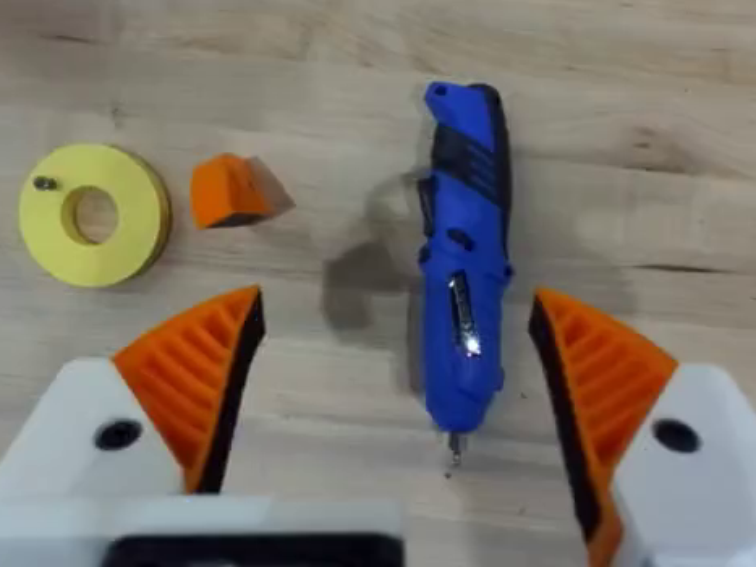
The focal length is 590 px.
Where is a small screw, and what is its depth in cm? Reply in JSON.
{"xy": [47, 185], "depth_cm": 36.4}
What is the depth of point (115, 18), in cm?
37.2
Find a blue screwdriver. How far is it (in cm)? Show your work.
Pixel: (463, 261)
Endpoints: (462, 84), (467, 431)
Apparent span = √((467 − 462)² + (431 − 84)²) = 347 px
Real span ≈ 20.2 cm
Depth = focal length × real span / apparent span = 590 × 20.2 / 347 = 34.3 cm
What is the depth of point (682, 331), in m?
0.38
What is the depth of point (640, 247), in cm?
37.7
